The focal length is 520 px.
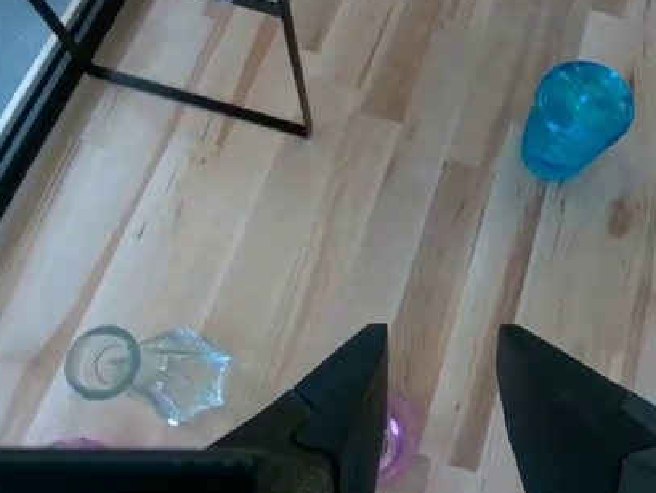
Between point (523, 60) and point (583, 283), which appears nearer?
point (583, 283)

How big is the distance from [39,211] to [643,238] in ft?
1.598

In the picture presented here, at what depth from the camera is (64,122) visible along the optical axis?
46.9 centimetres

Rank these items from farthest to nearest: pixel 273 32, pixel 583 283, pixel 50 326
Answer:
pixel 273 32
pixel 50 326
pixel 583 283

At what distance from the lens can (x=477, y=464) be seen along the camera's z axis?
1.165 ft

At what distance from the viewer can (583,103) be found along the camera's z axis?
33.7 cm

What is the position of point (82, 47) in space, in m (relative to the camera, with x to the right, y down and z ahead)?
(-0.204, -0.168, 0.474)

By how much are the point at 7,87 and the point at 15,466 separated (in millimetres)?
1753

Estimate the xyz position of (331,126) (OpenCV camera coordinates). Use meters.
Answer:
(0.004, -0.102, 0.448)

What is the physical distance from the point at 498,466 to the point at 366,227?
0.205 metres

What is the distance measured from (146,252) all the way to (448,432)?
26.8 cm

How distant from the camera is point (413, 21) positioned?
18.70 inches

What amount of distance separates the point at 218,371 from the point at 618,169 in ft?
1.188

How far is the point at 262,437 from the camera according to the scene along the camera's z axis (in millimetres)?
62

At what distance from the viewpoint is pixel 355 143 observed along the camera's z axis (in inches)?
17.38

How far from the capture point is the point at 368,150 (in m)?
0.438

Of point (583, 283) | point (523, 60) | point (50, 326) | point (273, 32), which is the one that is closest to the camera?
point (583, 283)

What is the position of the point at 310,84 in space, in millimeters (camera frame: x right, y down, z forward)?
(-14, -141, 463)

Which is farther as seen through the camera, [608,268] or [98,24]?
[98,24]

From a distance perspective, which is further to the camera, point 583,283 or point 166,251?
point 166,251

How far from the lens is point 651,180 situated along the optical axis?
0.407 m

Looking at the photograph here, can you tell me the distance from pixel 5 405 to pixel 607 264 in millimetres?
462

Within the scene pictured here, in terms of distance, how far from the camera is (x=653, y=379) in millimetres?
359
